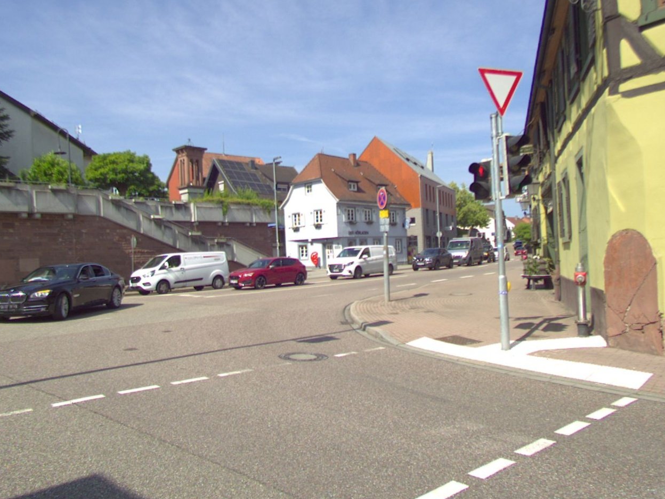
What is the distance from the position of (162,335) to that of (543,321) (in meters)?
7.89

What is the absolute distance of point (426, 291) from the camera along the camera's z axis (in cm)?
2142

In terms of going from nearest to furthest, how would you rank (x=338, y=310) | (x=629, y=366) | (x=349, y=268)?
(x=629, y=366) → (x=338, y=310) → (x=349, y=268)

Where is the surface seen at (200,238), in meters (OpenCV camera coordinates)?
(-8.10, -0.68, 31.78)

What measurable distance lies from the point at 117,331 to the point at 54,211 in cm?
1652

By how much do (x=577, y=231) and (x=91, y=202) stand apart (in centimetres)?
2346

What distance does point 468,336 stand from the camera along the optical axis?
1005 cm

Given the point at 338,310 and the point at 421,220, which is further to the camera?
the point at 421,220

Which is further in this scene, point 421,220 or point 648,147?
point 421,220

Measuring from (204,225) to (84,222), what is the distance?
9868 millimetres

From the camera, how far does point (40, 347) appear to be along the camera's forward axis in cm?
928

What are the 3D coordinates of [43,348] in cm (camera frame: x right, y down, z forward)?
(-522, 173, 920)

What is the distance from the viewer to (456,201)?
266 ft

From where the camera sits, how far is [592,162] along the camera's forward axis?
9.58 meters

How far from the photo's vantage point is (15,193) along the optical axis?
23.7m

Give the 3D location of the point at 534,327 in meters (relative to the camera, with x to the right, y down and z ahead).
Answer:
(3.85, 1.45, 10.52)

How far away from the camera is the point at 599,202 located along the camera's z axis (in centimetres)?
919

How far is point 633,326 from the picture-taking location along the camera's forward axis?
7.85 m

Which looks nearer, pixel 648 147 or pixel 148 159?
pixel 648 147

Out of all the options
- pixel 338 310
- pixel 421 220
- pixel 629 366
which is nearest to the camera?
pixel 629 366

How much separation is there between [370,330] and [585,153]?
518cm

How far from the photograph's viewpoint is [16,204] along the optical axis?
23245 millimetres

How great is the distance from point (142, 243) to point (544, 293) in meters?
20.9
